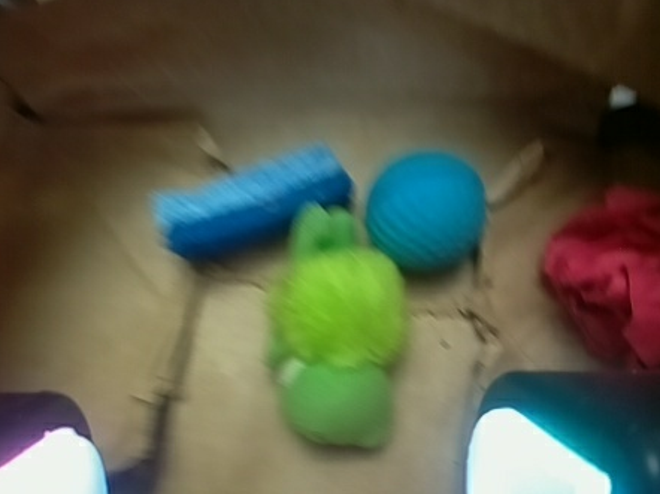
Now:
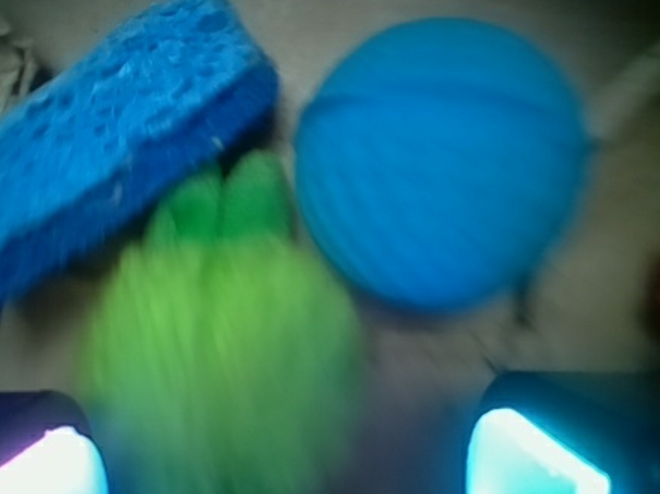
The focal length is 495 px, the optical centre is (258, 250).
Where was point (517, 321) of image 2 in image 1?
[474, 287]
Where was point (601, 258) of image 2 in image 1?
[511, 257]
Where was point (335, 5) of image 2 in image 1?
[374, 149]
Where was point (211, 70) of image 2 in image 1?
[327, 174]
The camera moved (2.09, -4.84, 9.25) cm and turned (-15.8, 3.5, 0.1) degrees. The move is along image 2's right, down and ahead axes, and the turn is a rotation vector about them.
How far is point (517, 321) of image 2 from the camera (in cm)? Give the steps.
Same point in image 1: (474, 287)
Lens distortion: small
Corrected for the turn = (474, 287) rotated by (15.8, -3.5, -0.1) degrees = (442, 149)
Shift in y = 149 − 321 = -172 px
Pixels from centre = 149 − 250 = -101 px
Depth = (focal length × move down − pixels from centre × move ahead) / shift = (495 × (-4.84) − (-101) × 9.25) / (-172) = (-2395.8 − (-934.25)) / (-172) = -1461.55 / (-172) = 8.5 cm
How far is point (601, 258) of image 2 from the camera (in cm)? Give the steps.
Same point in image 1: (511, 257)
Lens distortion: too large to triangulate
Depth by eye ≈ 8.4 cm
